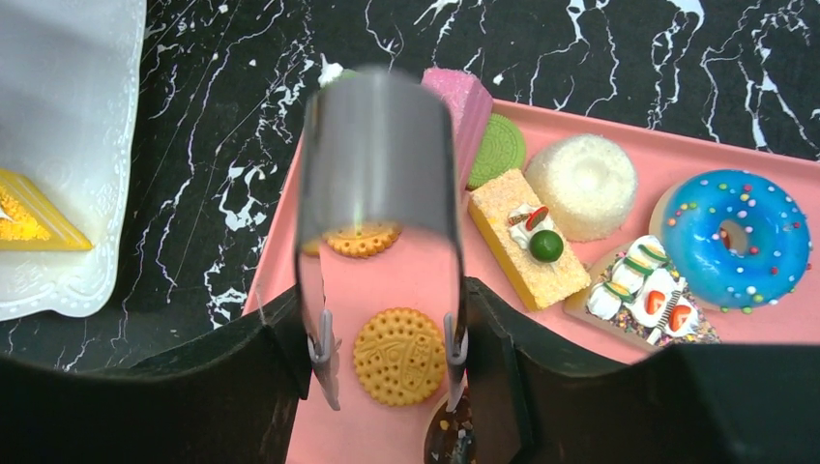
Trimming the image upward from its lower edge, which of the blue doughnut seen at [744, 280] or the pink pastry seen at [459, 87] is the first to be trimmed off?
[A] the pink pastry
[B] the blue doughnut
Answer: [B]
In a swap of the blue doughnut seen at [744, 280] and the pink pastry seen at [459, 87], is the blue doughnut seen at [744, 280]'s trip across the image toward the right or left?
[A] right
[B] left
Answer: [B]
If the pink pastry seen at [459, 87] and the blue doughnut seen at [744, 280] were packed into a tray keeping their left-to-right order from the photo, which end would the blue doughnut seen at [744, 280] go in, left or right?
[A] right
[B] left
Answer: [A]
